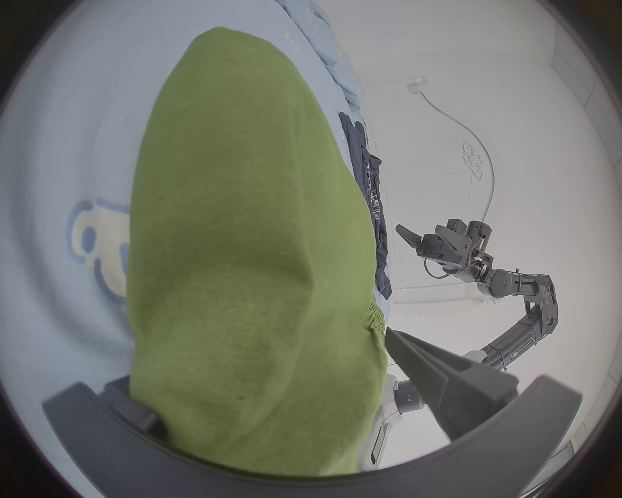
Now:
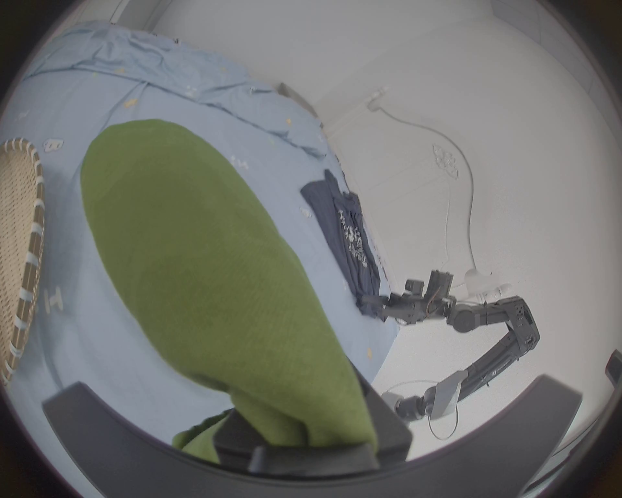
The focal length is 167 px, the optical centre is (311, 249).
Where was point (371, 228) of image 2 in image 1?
[385, 200]
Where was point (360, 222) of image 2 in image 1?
[378, 187]
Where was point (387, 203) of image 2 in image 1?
[406, 181]
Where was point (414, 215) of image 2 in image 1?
[431, 200]
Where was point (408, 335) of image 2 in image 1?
[395, 323]
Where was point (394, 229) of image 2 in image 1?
[406, 208]
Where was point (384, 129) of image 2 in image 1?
[419, 112]
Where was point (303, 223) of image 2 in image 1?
[339, 140]
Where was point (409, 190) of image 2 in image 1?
[431, 175]
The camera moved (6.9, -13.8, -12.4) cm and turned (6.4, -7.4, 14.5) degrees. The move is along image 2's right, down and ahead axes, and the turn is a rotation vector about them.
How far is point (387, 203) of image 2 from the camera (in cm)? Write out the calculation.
Match in image 1: (406, 181)
Lens distortion: too large to triangulate
Estimated depth: about 86.5 cm
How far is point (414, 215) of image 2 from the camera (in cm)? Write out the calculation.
Match in image 1: (431, 200)
Lens distortion: too large to triangulate
Estimated depth: about 77.4 cm
